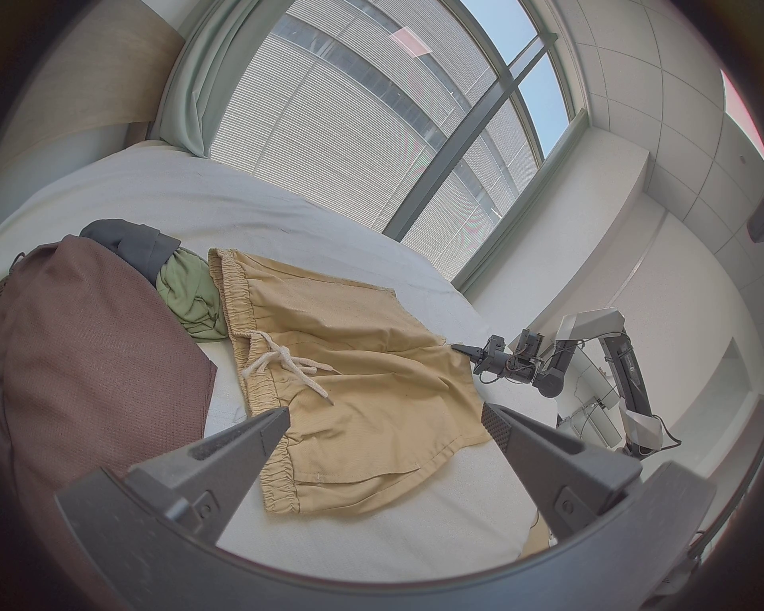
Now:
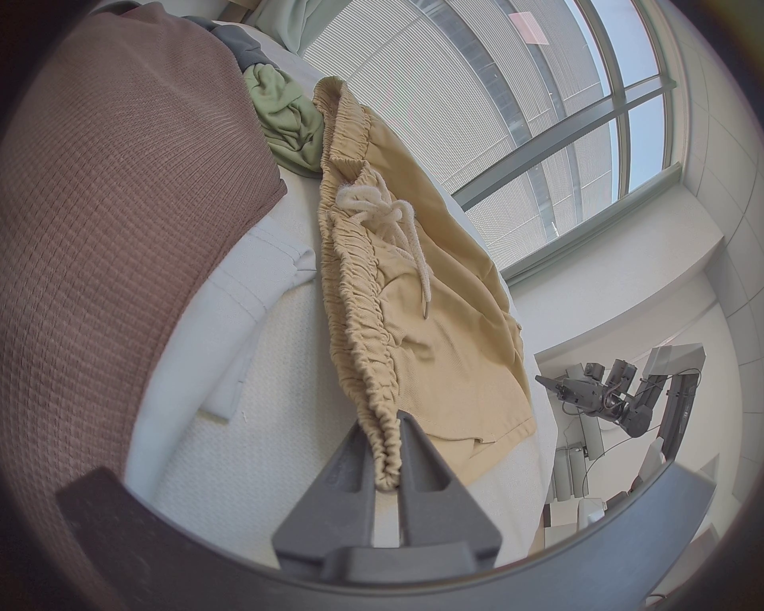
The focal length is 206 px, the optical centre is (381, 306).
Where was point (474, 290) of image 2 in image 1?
[375, 361]
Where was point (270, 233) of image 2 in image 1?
[217, 409]
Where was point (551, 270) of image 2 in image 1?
[509, 250]
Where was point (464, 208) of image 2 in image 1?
[406, 227]
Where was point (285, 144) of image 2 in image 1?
[203, 328]
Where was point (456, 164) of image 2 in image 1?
[384, 192]
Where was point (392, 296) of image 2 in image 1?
[295, 409]
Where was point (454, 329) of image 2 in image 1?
[365, 397]
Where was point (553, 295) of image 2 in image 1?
[519, 272]
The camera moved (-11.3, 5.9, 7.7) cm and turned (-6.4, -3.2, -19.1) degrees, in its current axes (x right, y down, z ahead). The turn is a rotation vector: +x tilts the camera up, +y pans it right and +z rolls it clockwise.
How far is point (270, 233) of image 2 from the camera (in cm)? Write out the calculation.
Same point in image 1: (217, 409)
Lens distortion: too large to triangulate
Estimated depth ≈ 8.5 cm
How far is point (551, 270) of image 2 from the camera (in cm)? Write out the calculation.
Same point in image 1: (509, 250)
Lens distortion: too large to triangulate
Estimated depth ≈ 163.3 cm
